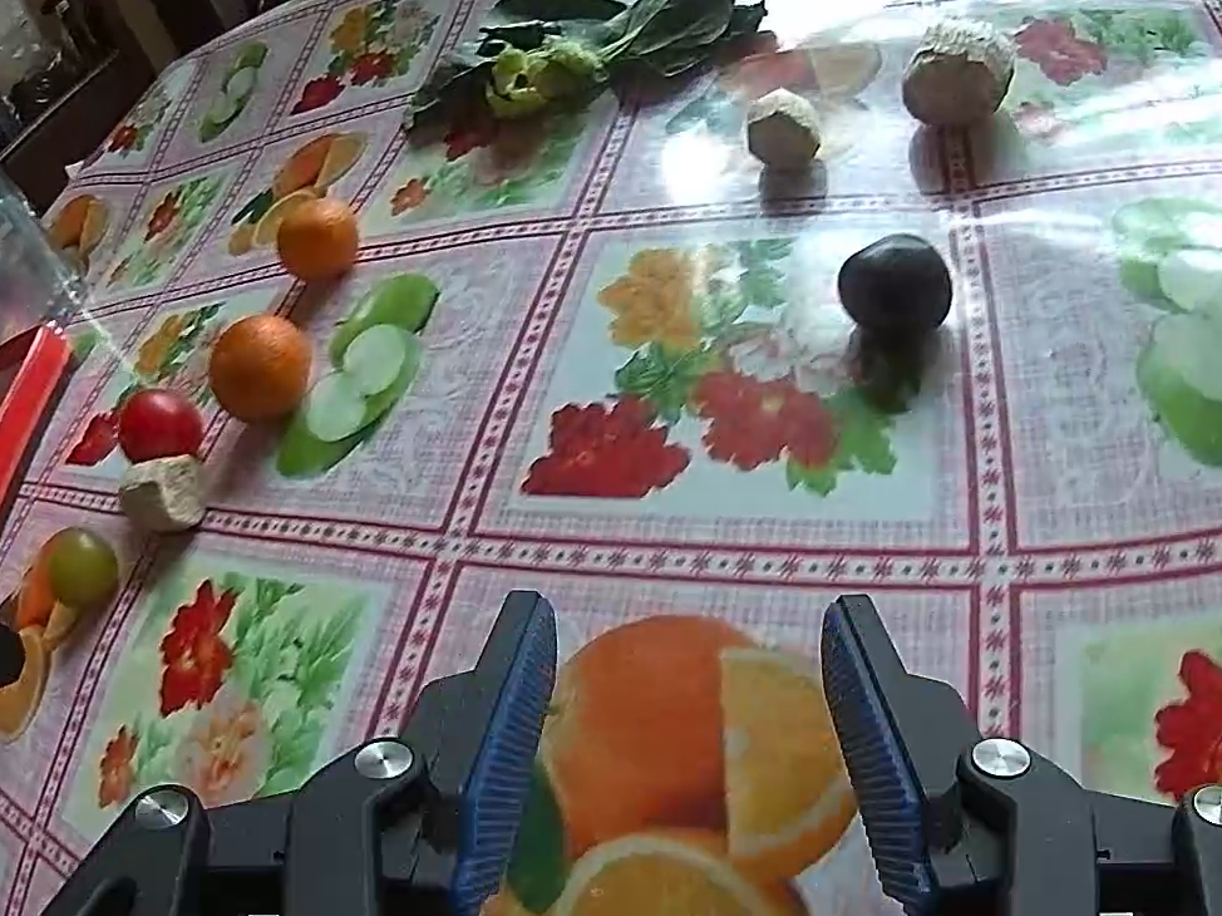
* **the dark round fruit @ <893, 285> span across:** 2.7cm
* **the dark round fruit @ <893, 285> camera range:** 17.6cm
